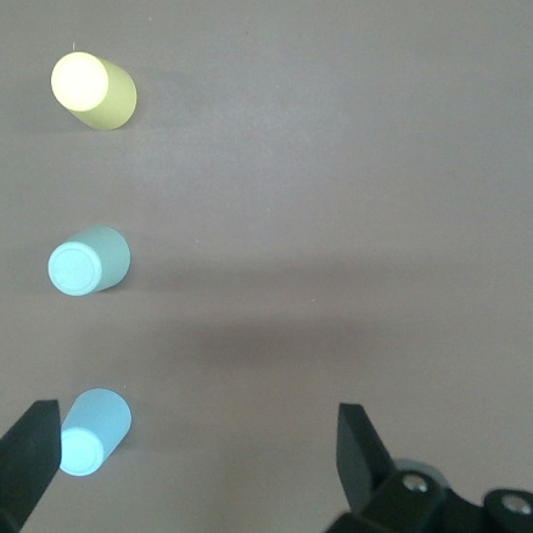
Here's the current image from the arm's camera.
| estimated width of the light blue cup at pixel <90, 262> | 0.067 meters |
